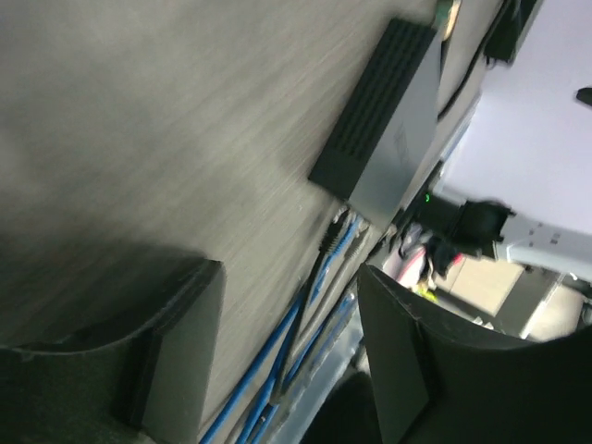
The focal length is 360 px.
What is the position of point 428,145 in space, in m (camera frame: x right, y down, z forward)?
(0.115, -0.068, 0.316)

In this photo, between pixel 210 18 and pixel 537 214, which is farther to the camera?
pixel 537 214

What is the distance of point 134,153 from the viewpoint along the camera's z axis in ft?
0.31

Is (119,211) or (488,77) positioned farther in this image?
(488,77)

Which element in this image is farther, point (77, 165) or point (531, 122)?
point (531, 122)

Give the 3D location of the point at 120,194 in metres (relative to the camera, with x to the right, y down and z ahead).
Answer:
(-0.047, -0.008, 0.096)

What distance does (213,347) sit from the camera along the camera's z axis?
133mm

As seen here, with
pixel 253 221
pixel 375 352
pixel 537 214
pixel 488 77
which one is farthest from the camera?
pixel 537 214

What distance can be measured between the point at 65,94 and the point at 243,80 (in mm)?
56

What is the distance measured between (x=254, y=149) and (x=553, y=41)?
2.284 ft

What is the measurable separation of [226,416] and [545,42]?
2.413 ft

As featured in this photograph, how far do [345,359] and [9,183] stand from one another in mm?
877

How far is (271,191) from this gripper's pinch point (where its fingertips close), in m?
0.04

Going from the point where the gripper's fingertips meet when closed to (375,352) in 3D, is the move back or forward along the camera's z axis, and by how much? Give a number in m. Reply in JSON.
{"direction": "back", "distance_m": 0.033}

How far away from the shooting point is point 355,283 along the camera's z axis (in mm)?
476

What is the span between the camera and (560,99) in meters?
0.66

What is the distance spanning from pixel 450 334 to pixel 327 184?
0.12m

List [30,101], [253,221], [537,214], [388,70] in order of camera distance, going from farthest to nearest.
[537,214]
[388,70]
[253,221]
[30,101]

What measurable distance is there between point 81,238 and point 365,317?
9.4 cm

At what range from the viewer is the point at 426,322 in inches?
3.30

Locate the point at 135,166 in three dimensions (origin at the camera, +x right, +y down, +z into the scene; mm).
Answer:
(-43, -15, 95)

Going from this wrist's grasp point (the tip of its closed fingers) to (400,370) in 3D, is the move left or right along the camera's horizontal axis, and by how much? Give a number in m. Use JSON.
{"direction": "right", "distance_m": 0.029}

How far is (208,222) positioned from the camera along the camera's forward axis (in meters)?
0.14

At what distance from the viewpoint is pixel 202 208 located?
129 millimetres

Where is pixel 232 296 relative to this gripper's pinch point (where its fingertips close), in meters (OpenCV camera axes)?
(-0.029, 0.018, 0.035)

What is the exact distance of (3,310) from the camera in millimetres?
82

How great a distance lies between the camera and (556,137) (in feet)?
2.32
